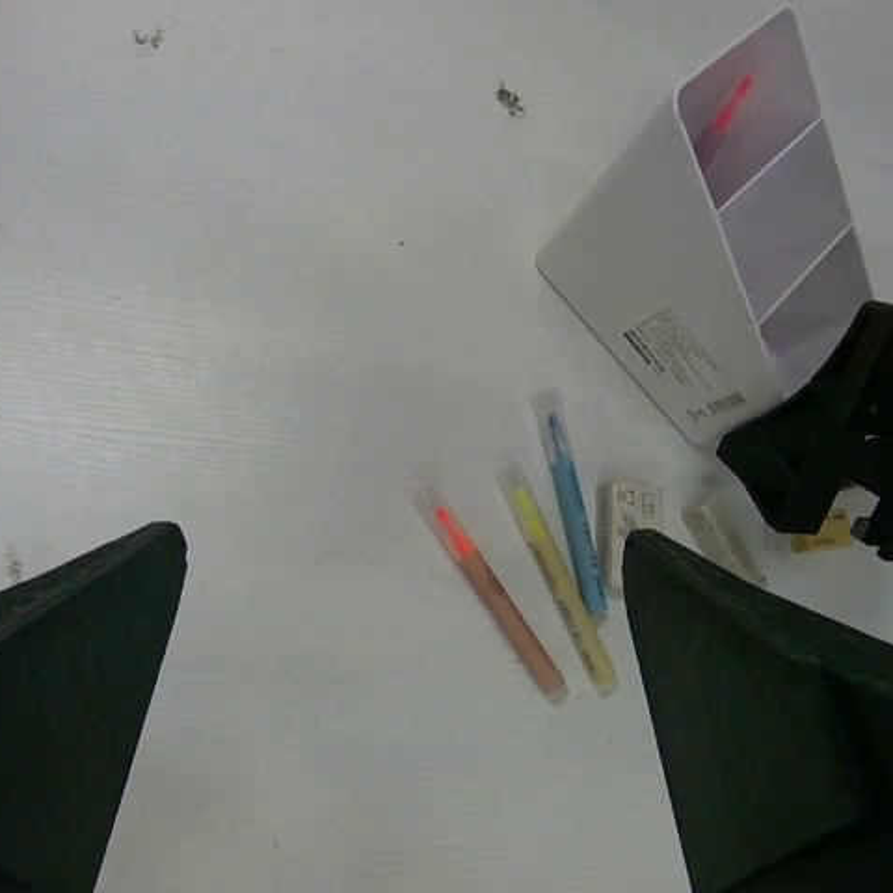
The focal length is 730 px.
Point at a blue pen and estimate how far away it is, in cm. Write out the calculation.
Position in the image: (547, 404)
Edges: (544, 391), (597, 616)
Apparent size = sqrt((597 - 544)^2 + (616 - 391)^2) = 231 px
True size: about 11.7 cm
Distance = focal length * true size / apparent size = 730 * 11.7 / 231 = 37.0 cm
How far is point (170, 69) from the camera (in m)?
0.364
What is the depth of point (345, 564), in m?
0.329
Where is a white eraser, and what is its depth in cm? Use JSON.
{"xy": [629, 503], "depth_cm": 36.4}
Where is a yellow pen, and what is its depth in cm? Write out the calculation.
Position in the image: (514, 484)
Edges: (507, 470), (611, 692)
Apparent size = sqrt((611 - 507)^2 + (692 - 470)^2) = 245 px
True size: about 11.9 cm
Distance = focal length * true size / apparent size = 730 * 11.9 / 245 = 35.5 cm
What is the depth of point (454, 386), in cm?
36.7
